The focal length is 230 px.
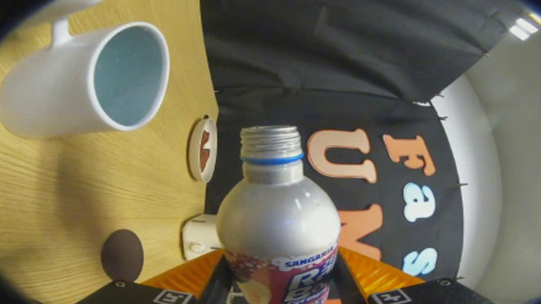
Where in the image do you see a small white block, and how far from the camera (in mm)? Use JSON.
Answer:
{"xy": [199, 236], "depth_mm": 470}

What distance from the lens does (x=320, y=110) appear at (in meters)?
1.018

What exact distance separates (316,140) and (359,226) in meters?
0.460

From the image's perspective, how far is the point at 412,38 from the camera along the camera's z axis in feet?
2.154

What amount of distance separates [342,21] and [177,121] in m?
0.653

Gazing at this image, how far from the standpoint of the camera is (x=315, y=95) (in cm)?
102.2

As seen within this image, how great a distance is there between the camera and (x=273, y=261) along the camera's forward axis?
91 mm

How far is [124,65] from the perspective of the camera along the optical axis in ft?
0.301

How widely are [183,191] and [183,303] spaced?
18.66 inches

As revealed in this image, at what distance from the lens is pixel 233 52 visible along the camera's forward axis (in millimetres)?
777

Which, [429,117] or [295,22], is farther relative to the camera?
[429,117]

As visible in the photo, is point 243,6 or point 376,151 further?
point 376,151

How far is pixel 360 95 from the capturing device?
1042 mm

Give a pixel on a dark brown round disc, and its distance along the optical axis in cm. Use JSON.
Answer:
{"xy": [122, 255], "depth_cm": 21.8}

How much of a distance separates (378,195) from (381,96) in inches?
22.57

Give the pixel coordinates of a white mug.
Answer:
(68, 86)

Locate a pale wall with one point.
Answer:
(537,138)

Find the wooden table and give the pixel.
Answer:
[54,201]

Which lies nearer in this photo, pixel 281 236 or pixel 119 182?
pixel 281 236

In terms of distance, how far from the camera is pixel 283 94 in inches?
39.65

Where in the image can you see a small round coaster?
(203, 149)

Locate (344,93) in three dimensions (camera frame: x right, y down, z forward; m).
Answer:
(0.354, -0.331, 1.036)

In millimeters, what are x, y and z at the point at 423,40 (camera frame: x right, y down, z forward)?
(593, -528, 652)
